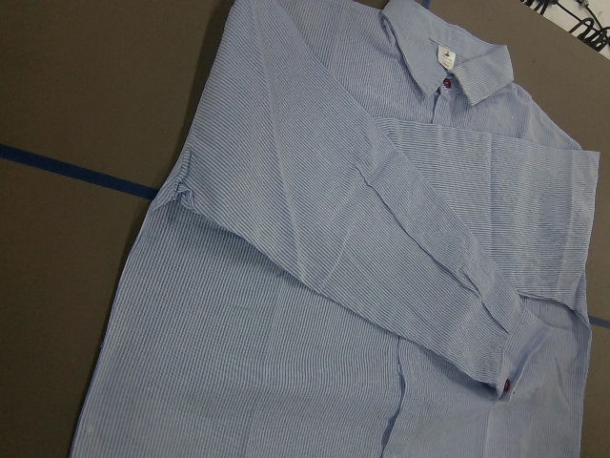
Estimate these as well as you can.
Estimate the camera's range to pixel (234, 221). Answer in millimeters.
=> 370 millimeters
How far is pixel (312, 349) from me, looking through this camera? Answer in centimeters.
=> 40.5 centimeters
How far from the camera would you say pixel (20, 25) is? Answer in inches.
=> 13.3 inches
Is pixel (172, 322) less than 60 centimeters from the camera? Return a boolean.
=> true
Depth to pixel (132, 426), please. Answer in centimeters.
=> 33.3 centimeters
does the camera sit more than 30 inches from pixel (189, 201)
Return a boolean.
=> false
